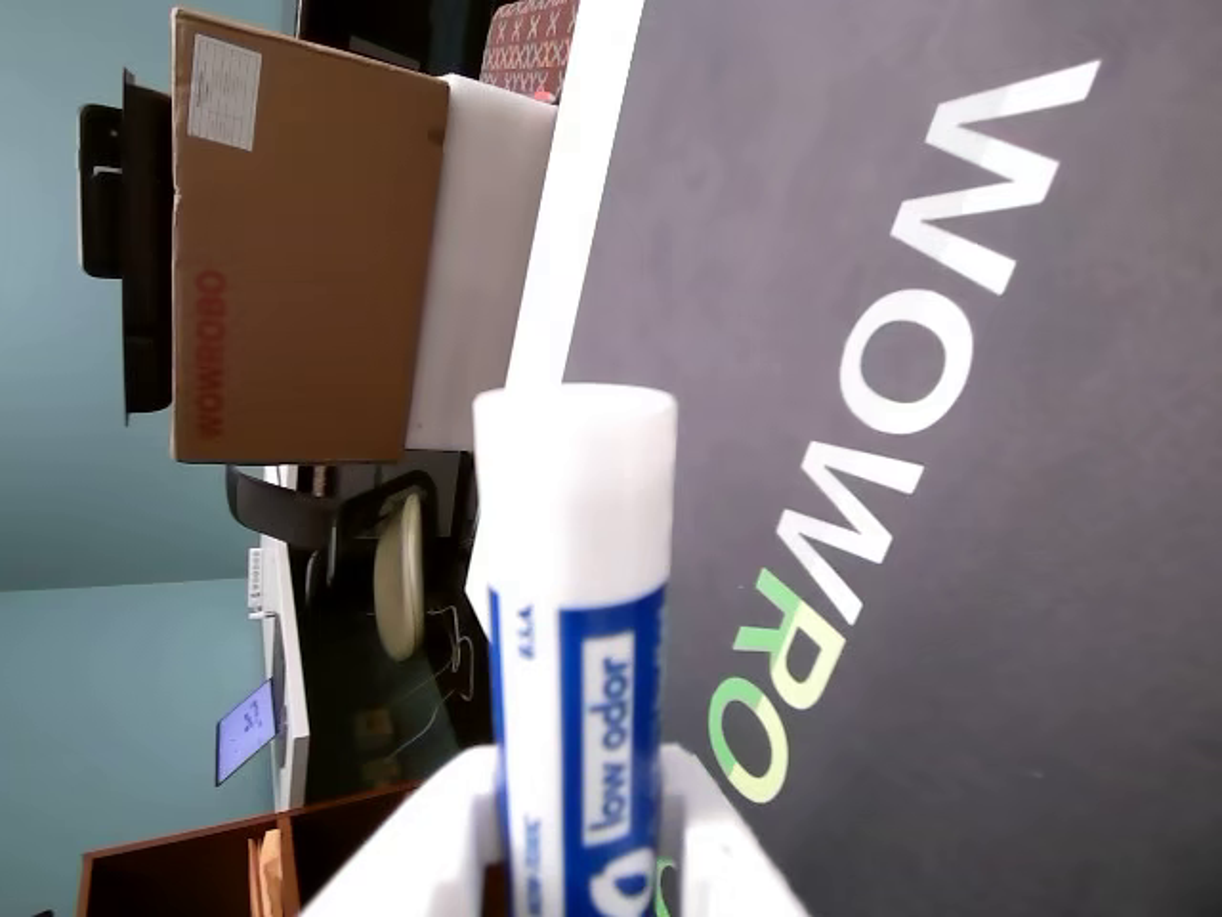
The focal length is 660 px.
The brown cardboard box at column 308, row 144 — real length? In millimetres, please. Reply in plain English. Tip to tip, the brown cardboard box at column 308, row 144 measures about 414 mm.
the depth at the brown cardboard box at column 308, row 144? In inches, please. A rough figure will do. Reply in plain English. The camera is separated from the brown cardboard box at column 308, row 144 by 25 in.
